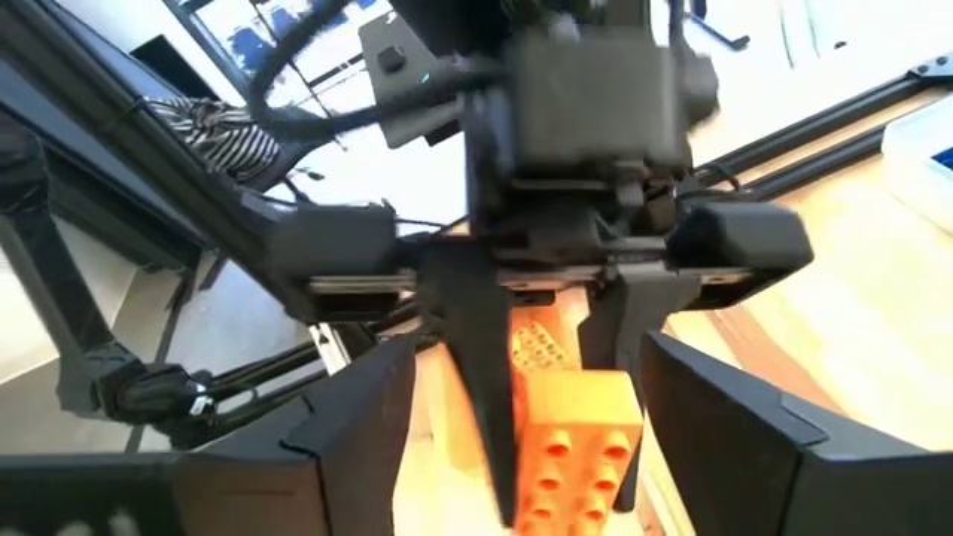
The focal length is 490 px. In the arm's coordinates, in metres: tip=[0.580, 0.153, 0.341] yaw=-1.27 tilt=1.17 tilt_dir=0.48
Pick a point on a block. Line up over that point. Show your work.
Block: at (574, 436)
Going straight down, the gripper lands at: (568, 412)
Offset right in the image ≈ -0.001 m
Offset up in the image ≈ -0.005 m
Image right, in the arm's axes = (cos(yaw), sin(yaw)) = (cos(-1.27), sin(-1.27)) = (0.296, -0.955)
Image up, in the arm's axes = (-sin(yaw), cos(yaw)) = (0.955, 0.296)
Move = offset right × image right + offset up × image up = -0.001 × (0.296, -0.955) + (-0.005) × (0.955, 0.296) = (-0.005, -0.001) m
New position = tip + move = (0.580, 0.153) + (-0.005, -0.001) = (0.575, 0.152) m
Length of the move = √((-0.005)² + (-0.001)²) = 0.005 m
Lined up before moving (within 0.02 m)? 0.005 < 0.02, so yes
